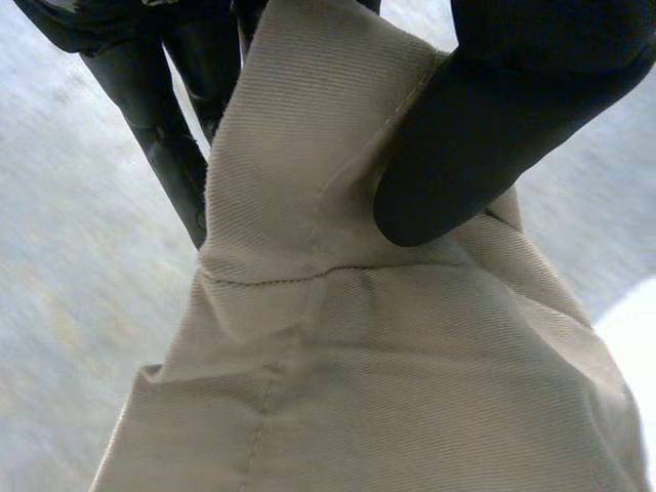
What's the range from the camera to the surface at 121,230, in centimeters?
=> Somewhere near 57.6 centimeters.
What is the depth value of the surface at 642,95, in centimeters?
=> The camera is 96.5 centimeters from the surface at 642,95.
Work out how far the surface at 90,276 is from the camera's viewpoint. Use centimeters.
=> 55.0 centimeters.
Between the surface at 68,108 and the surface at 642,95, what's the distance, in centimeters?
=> Just about 121.6 centimeters.
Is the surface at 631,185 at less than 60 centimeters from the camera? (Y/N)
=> N
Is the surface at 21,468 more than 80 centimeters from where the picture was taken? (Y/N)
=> N
